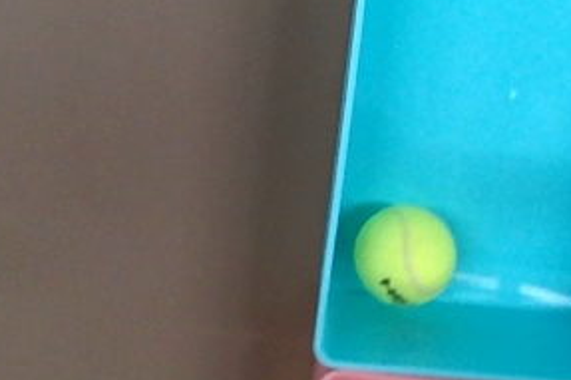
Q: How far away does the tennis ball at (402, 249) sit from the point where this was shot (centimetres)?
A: Looks like 48.4 cm.
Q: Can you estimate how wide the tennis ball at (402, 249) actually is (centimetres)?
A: About 6.4 cm across.
